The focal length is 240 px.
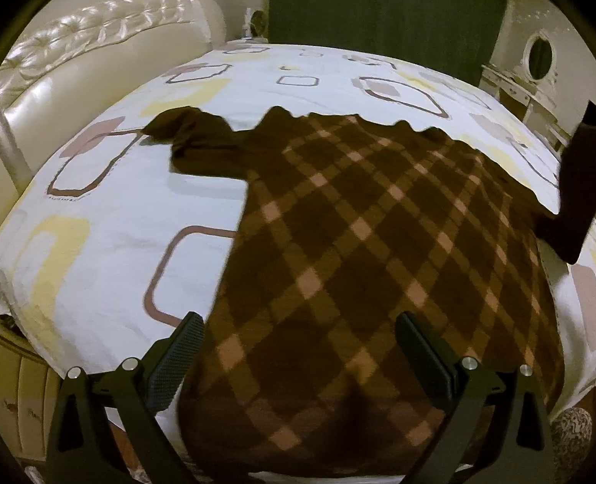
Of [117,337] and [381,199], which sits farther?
[381,199]

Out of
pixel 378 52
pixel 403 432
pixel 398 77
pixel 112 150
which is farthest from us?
pixel 378 52

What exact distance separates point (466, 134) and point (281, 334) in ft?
1.865

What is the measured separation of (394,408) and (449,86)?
1.213 metres

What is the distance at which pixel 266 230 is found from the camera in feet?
0.687

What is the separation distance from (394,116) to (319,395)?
19.03 inches

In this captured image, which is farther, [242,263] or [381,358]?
[242,263]

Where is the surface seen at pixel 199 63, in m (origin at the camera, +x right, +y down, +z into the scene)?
(-0.449, -0.819, 0.780)

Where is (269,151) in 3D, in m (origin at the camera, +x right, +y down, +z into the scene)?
(-0.036, -0.114, 0.280)

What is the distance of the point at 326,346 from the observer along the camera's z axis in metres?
0.151

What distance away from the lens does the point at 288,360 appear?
14.5 centimetres

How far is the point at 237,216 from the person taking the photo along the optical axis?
229mm

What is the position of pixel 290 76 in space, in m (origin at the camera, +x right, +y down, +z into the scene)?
(-0.021, -0.481, 0.563)

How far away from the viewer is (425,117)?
0.425 m

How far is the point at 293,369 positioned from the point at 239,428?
58 millimetres

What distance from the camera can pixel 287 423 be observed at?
12.0cm

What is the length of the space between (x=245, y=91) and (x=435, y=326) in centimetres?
59.2

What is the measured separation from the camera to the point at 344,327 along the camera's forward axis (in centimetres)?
15.9

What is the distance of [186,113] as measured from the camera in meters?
0.309

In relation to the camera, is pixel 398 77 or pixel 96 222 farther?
pixel 398 77

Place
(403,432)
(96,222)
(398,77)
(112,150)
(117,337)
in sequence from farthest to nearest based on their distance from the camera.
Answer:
1. (398,77)
2. (112,150)
3. (96,222)
4. (117,337)
5. (403,432)

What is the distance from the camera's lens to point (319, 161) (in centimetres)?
27.2

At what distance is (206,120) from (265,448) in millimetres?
394
